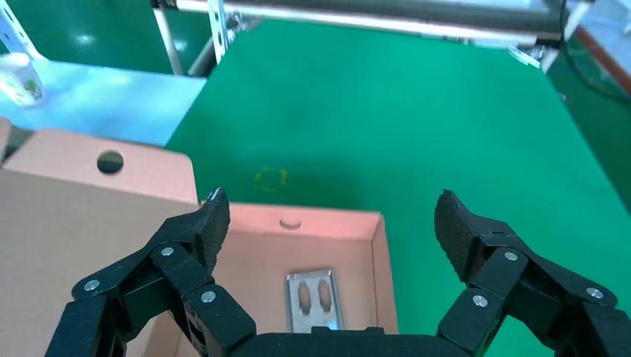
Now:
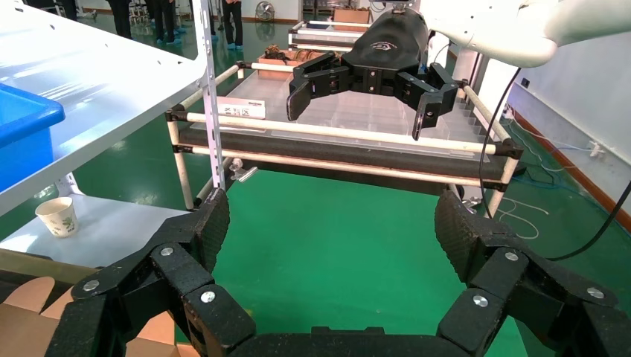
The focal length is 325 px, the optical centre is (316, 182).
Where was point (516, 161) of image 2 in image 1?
[588, 7]
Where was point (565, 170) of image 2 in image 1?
[590, 52]
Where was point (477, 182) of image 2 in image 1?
[531, 38]
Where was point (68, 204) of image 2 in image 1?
[24, 63]
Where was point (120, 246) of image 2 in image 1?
[105, 116]
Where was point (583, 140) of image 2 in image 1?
[621, 13]
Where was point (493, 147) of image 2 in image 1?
out of view
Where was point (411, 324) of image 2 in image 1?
[488, 180]
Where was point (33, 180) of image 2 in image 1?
out of view
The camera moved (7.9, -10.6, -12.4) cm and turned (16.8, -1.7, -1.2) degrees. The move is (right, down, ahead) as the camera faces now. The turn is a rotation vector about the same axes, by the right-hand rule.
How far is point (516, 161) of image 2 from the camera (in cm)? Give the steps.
Same point in image 1: (588, 7)
Lens distortion: small
With the camera's turn undone = (588, 7) rotated by (-16.8, 1.7, 1.2) degrees = (578, 118)
Disparity in x = 578 − 516 = 62 px
Pixels from centre = 578 − 316 = 262 px
Depth = (focal length × move right − pixels from centre × move ahead) ÷ disparity = (325 × 7.9 − 262 × (-12.4)) ÷ 62 = (2567.5 − (-3248.8)) ÷ 62 = 5816.3 ÷ 62 = 93.8 cm
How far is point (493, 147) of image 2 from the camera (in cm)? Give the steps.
Same point in image 1: out of view, so can't triangulate
Estimated depth ≈ 93.6 cm
